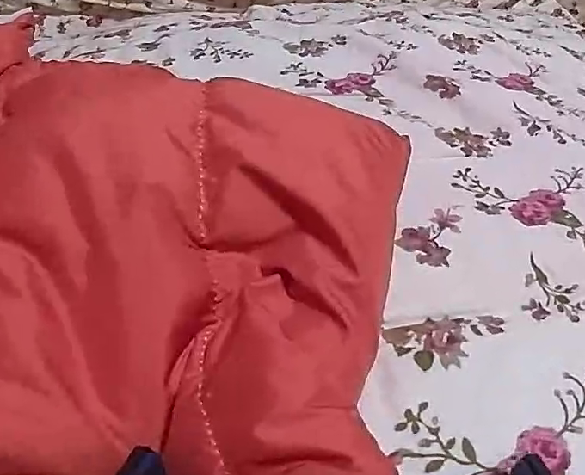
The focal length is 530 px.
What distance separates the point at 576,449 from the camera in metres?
0.118

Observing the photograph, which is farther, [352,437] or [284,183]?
[284,183]

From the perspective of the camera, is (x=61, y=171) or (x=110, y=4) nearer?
(x=61, y=171)

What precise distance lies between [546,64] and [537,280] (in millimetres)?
209

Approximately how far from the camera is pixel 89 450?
10.3 cm

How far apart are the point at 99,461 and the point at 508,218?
0.162 m

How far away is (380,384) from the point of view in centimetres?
13.7

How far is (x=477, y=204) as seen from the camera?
0.198m

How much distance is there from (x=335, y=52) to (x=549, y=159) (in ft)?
0.458

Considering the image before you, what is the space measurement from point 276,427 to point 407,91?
214 millimetres

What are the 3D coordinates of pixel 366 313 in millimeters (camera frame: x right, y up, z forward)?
(18, -18, 127)

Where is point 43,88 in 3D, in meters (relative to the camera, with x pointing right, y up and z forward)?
(-0.088, 0.056, 0.170)

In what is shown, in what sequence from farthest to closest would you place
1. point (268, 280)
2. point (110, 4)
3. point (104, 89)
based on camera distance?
point (110, 4)
point (104, 89)
point (268, 280)

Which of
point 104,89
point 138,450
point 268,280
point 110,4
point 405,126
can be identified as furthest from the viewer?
point 110,4

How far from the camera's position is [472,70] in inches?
11.42

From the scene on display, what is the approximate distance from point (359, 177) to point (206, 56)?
7.56 inches

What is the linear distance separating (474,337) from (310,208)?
0.208ft

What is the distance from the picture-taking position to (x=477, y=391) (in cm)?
13.4

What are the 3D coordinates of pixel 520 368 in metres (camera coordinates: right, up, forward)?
(0.065, -0.036, 0.139)

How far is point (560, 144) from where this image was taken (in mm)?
233

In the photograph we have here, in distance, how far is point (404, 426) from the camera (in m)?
0.127

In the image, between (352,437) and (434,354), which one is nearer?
(352,437)

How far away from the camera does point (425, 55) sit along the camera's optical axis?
0.989ft
